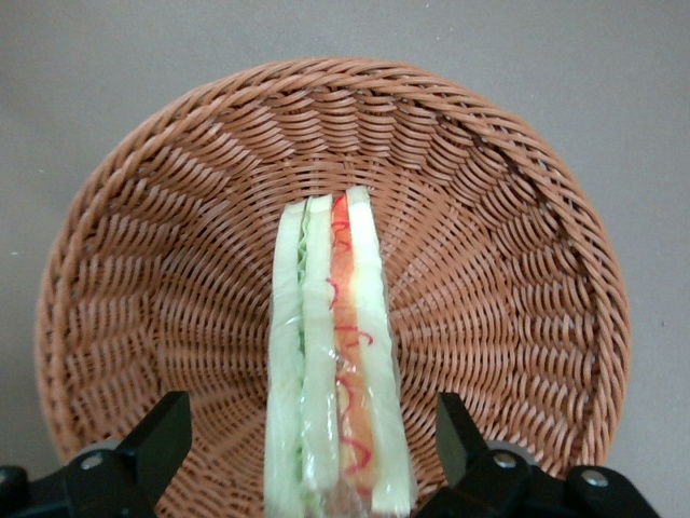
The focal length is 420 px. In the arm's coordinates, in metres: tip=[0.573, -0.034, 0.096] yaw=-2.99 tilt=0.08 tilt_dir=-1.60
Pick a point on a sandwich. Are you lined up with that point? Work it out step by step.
Sandwich: at (335, 379)
Where the gripper would land: (316, 398)
Gap right in the picture ≈ 0.008 m
Gap up in the picture ≈ 0.011 m
Picture right, in the arm's axes = (cos(yaw), sin(yaw)) = (cos(-2.99), sin(-2.99)) = (-0.989, -0.151)
Picture up, in the arm's axes = (-sin(yaw), cos(yaw)) = (0.151, -0.989)
Move = gap right × picture right + gap up × picture up = 0.008 × (-0.989, -0.151) + 0.011 × (0.151, -0.989) = (-0.006, -0.012) m
Goal = tip + move = (0.573, -0.034) + (-0.006, -0.012) = (0.567, -0.046) m
Length of the move = √((-0.006)² + (-0.012)²) = 0.013 m
Lined up (within 0.02 m)? 0.013 < 0.02, so yes
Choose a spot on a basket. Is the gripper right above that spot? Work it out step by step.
Basket: at (507, 248)
Where the gripper would land: (316, 398)
Gap right in the picture ≈ 0.105 m
Gap up in the picture ≈ 0.054 m
Picture right, in the arm's axes = (cos(yaw), sin(yaw)) = (cos(-2.99), sin(-2.99)) = (-0.989, -0.151)
Picture up, in the arm's axes = (-sin(yaw), cos(yaw)) = (0.151, -0.989)
Move = gap right × picture right + gap up × picture up = 0.105 × (-0.989, -0.151) + 0.054 × (0.151, -0.989) = (-0.096, -0.069) m
Goal = tip + move = (0.573, -0.034) + (-0.096, -0.069) = (0.477, -0.103) m
Length of the move = √((-0.096)² + (-0.069)²) = 0.118 m
Lined up (within 0.02 m)? 0.118 ≥ 0.02, so no
